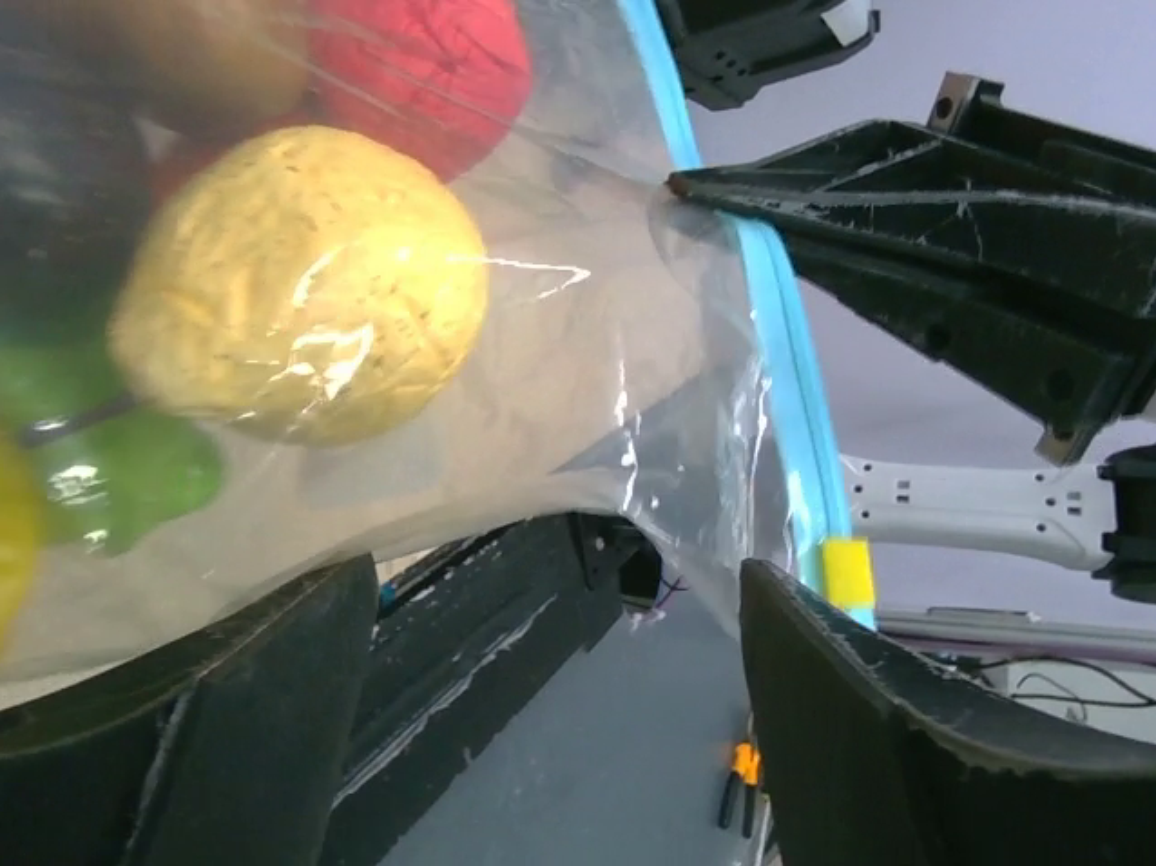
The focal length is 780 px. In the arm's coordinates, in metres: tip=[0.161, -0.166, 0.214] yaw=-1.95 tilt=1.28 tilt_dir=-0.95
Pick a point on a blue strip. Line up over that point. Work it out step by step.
Blue strip: pixel (799, 408)
Going straight down, the gripper lands at: (5, 541)
Error right in the picture ≈ 0.067 m
Error up in the picture ≈ 0.037 m
Picture right, in the arm's axes = (cos(yaw), sin(yaw)) = (cos(-1.95), sin(-1.95)) = (-0.370, -0.929)
Picture up, in the arm's axes = (-sin(yaw), cos(yaw)) = (0.929, -0.370)
Move = error right · picture right + error up · picture up = 0.067 · (-0.370, -0.929) + 0.037 · (0.929, -0.370) = (0.010, -0.076) m
Goal = tip + move = (0.161, -0.166) + (0.010, -0.076) = (0.171, -0.242) m
Distance to move = √(0.010² + (-0.076)²) = 0.077 m
Lined up before the move (within 0.02 m)? 0.077 ≥ 0.02, so no
